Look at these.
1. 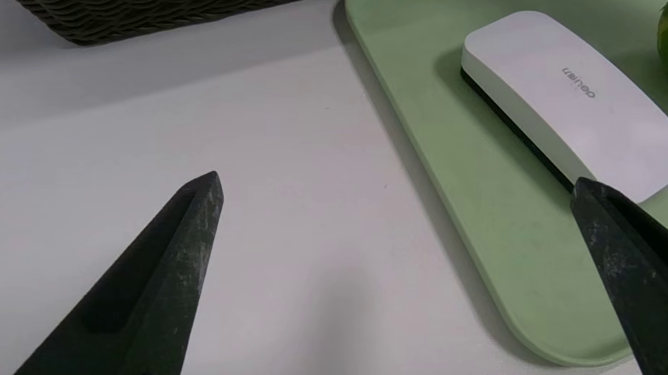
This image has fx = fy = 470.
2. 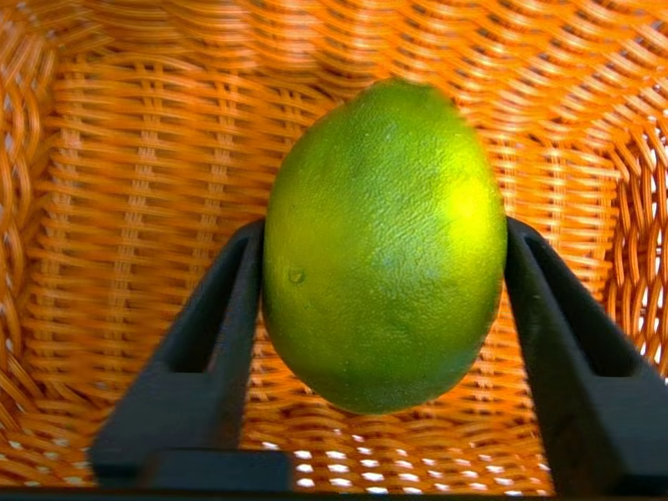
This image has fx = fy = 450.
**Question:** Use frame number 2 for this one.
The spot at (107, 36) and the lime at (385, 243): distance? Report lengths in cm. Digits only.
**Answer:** 12.4

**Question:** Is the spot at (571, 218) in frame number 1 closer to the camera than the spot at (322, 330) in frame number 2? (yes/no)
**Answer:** No.

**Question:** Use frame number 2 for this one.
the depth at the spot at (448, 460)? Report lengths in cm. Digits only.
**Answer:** 16.9

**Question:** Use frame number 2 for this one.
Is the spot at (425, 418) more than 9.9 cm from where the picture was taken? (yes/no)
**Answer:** Yes.

